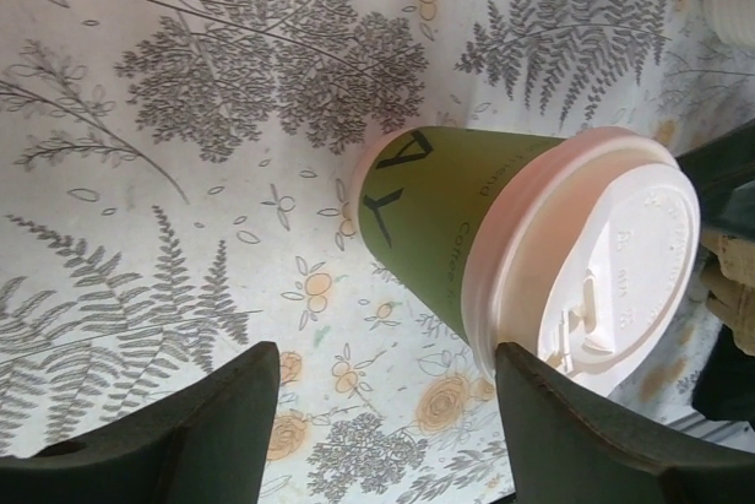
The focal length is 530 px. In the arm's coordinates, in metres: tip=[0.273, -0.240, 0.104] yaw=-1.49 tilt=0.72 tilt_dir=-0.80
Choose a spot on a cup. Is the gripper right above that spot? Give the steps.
Cup: at (451, 232)
Spot straight below the gripper: (264, 245)
Offset right in the picture ≈ 0.028 m
Offset up in the picture ≈ 0.026 m
Picture right, in the arm's axes = (cos(yaw), sin(yaw)) = (cos(-1.49), sin(-1.49)) = (0.081, -0.997)
Picture up, in the arm's axes = (-sin(yaw), cos(yaw)) = (0.997, 0.081)
Move = offset right · picture right + offset up · picture up = 0.028 · (0.081, -0.997) + 0.026 · (0.997, 0.081) = (0.028, -0.026) m
Goal = tip + move = (0.273, -0.240) + (0.028, -0.026) = (0.301, -0.266) m
Distance to move = √(0.028² + (-0.026)²) = 0.038 m
Lined up (within 0.02 m)? 0.038 ≥ 0.02, so no
